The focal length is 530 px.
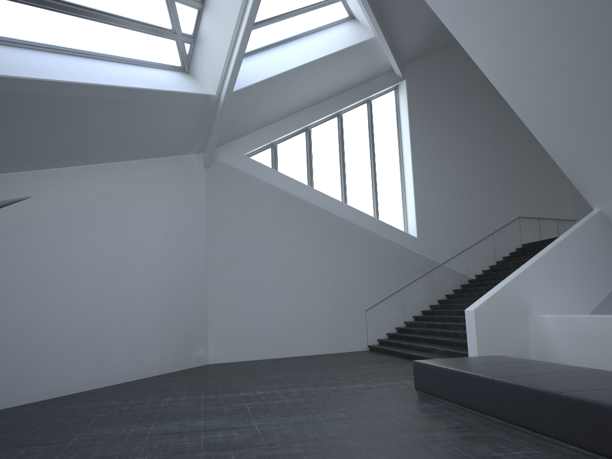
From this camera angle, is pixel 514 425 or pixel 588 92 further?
pixel 588 92

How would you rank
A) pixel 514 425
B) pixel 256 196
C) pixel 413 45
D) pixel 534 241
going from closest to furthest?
pixel 514 425 → pixel 256 196 → pixel 413 45 → pixel 534 241

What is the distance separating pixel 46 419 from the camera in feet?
24.9

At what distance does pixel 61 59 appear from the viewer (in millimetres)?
9776

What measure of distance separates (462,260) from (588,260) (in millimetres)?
6188

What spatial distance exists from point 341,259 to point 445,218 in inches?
187

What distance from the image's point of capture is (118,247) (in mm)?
11606

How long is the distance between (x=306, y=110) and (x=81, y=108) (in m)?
8.68

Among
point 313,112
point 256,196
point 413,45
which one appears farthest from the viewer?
point 413,45

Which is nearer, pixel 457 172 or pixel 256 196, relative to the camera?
pixel 256 196

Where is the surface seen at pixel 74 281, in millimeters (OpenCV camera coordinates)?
(-4517, 1020, 10338)

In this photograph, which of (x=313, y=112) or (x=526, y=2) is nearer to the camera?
(x=526, y=2)

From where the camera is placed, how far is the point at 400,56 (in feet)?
61.6

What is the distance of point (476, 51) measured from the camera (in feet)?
38.5

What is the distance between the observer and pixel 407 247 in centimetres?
1837

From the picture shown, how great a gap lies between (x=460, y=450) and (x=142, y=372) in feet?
28.4

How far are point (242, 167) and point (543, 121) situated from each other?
8.30 metres

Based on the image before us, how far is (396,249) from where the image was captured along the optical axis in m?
18.1

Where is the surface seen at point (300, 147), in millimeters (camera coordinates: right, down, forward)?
(-190, -2746, 17709)

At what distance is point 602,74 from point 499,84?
2845 millimetres

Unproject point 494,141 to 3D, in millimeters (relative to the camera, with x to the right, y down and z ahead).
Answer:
(7513, -3512, 21118)

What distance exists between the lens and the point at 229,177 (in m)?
15.7

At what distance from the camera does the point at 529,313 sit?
1161cm
